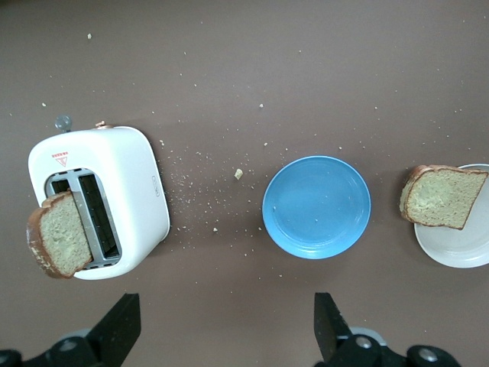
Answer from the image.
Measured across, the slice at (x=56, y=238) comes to 7.8cm.
